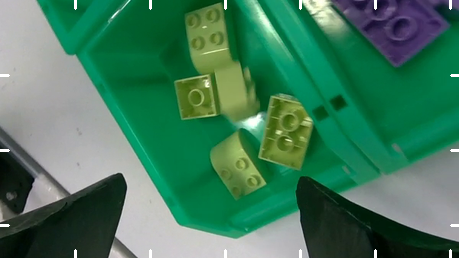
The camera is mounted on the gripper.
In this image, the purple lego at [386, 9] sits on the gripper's right.
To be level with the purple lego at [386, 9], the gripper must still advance 8.8 centimetres.
